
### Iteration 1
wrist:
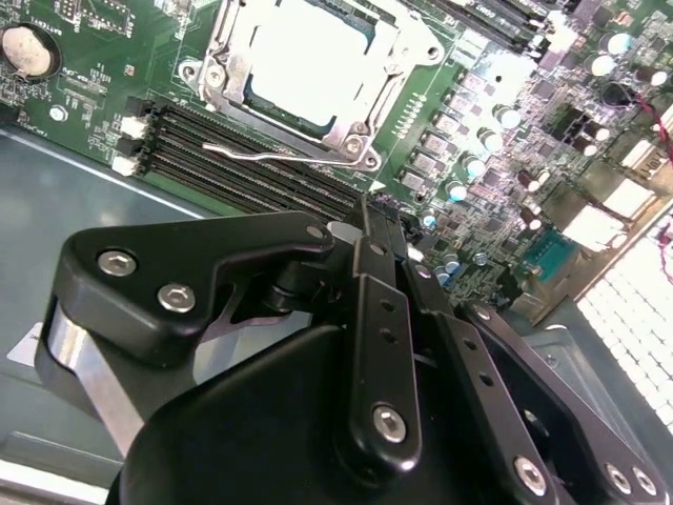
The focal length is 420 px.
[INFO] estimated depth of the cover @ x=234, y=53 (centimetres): 17.8
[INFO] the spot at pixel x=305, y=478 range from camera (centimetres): 5.9
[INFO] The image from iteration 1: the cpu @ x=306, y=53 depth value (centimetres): 17.5

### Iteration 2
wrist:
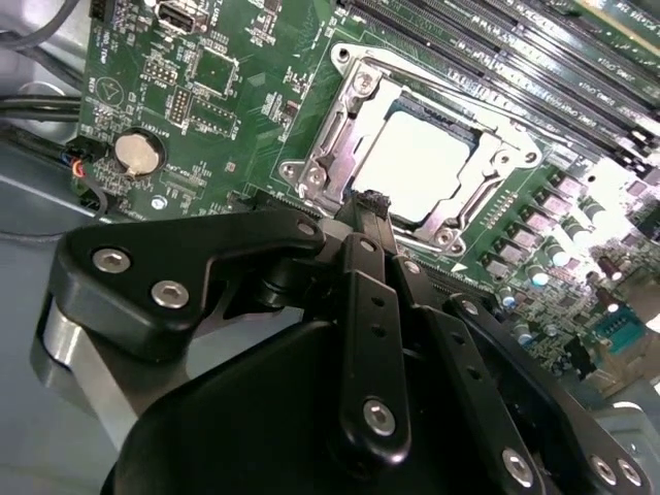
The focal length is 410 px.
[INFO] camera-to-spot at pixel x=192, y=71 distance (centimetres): 17.1
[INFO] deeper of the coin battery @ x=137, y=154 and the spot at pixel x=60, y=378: coin battery @ x=137, y=154
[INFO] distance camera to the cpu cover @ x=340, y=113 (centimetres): 17.0
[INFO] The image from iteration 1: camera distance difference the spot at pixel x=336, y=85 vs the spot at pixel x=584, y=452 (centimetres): 10.0
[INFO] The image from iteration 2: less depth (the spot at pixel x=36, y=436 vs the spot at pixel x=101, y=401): spot at pixel x=101, y=401
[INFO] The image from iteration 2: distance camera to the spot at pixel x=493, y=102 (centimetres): 16.8
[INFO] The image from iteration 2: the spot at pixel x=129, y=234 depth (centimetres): 8.0
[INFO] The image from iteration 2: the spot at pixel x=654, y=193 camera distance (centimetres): 18.8
